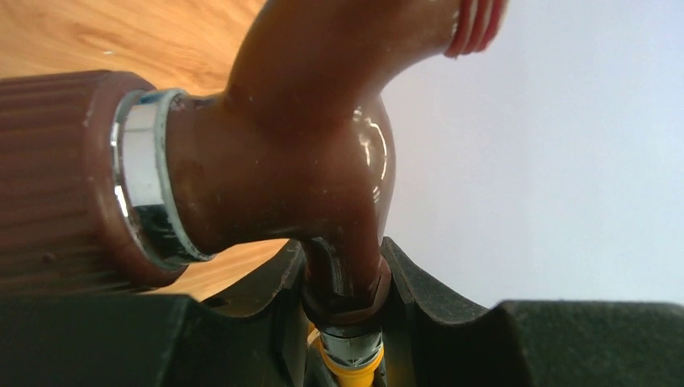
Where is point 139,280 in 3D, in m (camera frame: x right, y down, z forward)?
(-0.044, 0.018, 0.072)

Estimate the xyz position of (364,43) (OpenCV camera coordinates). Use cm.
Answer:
(0.3, -2.7, 6.0)

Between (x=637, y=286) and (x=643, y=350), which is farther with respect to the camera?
(x=637, y=286)

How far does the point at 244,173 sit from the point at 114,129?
0.026m

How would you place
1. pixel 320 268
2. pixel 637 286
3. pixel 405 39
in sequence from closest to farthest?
1. pixel 405 39
2. pixel 320 268
3. pixel 637 286

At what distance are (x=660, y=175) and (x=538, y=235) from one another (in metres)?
0.236

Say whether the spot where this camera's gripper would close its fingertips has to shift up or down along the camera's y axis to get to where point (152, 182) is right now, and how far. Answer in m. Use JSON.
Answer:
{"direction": "up", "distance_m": 0.021}

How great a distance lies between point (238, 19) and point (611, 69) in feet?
2.278

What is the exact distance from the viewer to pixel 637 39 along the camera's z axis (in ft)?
2.146

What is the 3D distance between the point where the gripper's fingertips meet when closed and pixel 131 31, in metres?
0.348

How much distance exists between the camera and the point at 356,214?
8.0cm

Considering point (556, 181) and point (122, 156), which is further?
point (556, 181)

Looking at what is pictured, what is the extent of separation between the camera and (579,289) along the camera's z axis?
69.2 centimetres

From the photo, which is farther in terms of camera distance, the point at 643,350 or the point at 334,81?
the point at 334,81

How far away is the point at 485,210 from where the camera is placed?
2.498ft

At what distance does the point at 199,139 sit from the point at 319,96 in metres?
0.026

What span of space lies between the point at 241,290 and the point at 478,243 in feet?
2.481

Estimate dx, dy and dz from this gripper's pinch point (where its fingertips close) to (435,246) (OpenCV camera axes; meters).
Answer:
(0.201, 0.095, 0.654)

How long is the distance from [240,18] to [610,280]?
2.663ft

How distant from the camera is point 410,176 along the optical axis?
2.703ft

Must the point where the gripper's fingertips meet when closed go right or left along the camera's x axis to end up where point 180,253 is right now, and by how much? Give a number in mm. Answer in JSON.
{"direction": "left", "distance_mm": 36}

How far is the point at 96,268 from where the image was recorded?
0.067 m

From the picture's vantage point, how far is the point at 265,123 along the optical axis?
70mm

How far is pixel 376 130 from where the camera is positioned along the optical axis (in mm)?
75

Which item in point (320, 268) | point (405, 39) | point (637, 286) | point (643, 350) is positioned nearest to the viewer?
point (643, 350)

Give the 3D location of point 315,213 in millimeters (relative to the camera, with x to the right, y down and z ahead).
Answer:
(-7, 4, 78)

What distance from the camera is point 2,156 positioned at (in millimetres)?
60
